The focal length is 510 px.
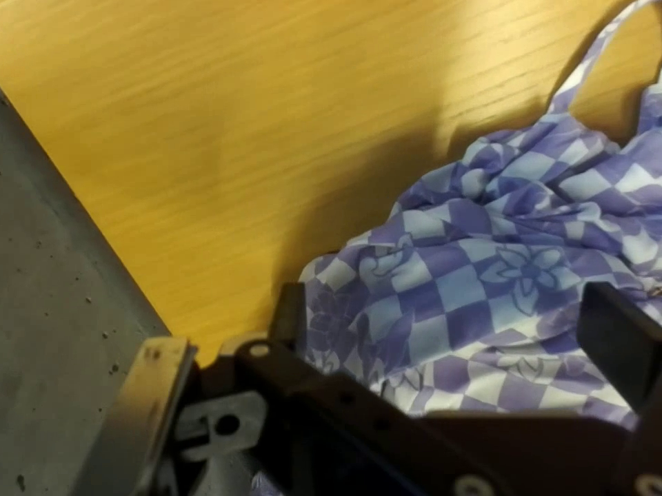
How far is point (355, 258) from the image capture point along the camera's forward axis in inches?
7.81

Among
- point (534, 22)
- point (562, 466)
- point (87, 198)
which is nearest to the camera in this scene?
point (562, 466)

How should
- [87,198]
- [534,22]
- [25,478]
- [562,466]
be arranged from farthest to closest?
1. [87,198]
2. [534,22]
3. [25,478]
4. [562,466]

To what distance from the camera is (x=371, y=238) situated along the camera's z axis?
0.636 feet

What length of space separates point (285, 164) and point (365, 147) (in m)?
0.035

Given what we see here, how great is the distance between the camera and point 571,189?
0.188m

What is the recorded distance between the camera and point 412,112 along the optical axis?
210 mm

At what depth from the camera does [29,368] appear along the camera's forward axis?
17.3 centimetres

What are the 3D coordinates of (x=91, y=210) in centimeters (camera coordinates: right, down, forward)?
(-10.3, -1.6, 22.5)

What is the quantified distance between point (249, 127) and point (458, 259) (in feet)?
0.334

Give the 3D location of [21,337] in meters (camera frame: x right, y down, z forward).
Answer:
(-0.103, 0.030, 0.175)

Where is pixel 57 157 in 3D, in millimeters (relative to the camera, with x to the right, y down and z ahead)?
(-112, -37, 215)

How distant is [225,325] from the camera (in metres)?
0.256

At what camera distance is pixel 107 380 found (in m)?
0.205

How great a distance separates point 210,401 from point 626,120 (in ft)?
0.674

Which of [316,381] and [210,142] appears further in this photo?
[210,142]

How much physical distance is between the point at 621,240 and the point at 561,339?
42 mm

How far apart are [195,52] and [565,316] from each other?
166 millimetres

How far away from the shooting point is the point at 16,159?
8.17 inches

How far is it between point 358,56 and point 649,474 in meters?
0.173

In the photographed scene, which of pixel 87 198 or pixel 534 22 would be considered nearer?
pixel 534 22

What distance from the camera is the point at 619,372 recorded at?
0.127 metres

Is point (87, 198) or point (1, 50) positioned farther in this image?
point (87, 198)
